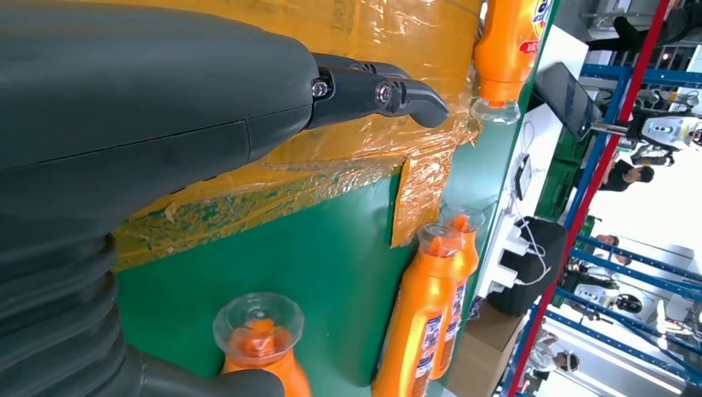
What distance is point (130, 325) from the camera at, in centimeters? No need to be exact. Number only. 21
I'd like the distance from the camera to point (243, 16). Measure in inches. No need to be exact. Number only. 8
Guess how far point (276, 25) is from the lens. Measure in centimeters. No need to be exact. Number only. 22
